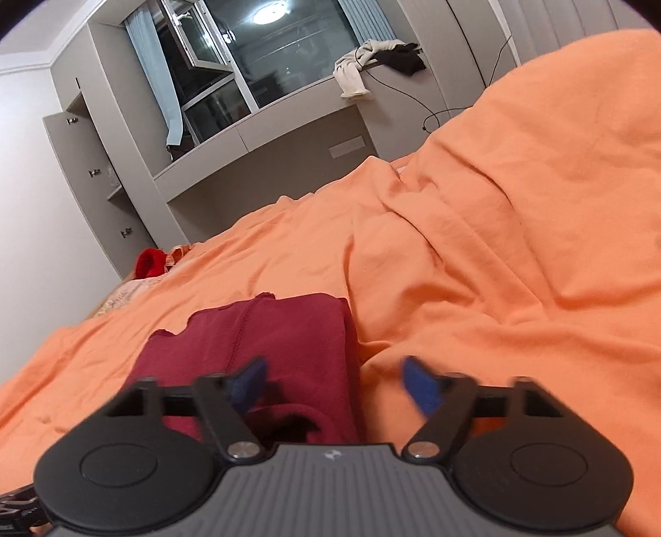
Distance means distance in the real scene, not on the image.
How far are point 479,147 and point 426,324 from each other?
228 millimetres

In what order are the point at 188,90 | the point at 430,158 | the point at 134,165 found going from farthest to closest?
the point at 188,90, the point at 134,165, the point at 430,158

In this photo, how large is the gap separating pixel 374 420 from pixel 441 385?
75 millimetres

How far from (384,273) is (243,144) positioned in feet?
5.51

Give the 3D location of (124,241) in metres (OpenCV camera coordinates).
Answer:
(-1.637, -0.370, 1.929)

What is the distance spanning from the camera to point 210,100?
6.778ft

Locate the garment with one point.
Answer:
(281, 343)

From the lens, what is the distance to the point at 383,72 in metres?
1.32

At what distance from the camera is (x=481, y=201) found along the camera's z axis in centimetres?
24.9

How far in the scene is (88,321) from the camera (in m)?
0.72

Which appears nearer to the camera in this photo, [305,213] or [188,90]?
[305,213]

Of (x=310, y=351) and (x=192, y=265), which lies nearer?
(x=310, y=351)

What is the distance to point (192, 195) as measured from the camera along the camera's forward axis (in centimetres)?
208.4

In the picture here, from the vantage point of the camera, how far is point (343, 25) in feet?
5.92

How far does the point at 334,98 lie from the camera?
1436 mm

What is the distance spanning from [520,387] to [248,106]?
2556 millimetres

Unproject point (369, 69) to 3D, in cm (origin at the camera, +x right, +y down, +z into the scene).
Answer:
(17.9, -117.3, 131.7)

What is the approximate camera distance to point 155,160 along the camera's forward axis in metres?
1.74
